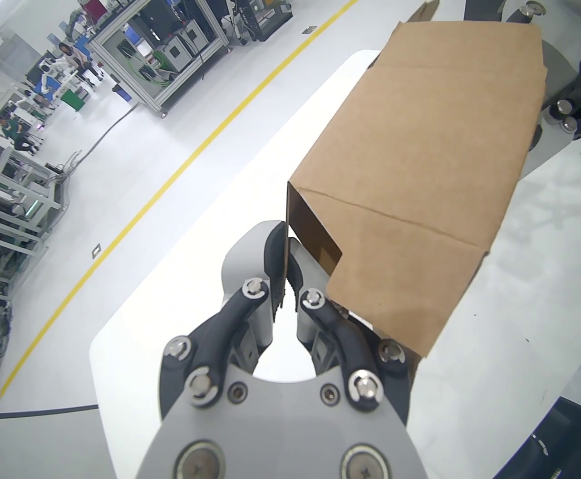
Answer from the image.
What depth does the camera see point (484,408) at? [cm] Point (484,408) sits about 20.3 centimeters away.
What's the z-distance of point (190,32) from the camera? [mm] 2241 millimeters, roughly.
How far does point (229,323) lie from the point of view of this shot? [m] I'd estimate 0.076 meters.
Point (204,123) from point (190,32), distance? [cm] Looks like 120.6 centimeters.
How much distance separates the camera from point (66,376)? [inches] It's about 62.7 inches away.
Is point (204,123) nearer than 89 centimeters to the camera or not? No
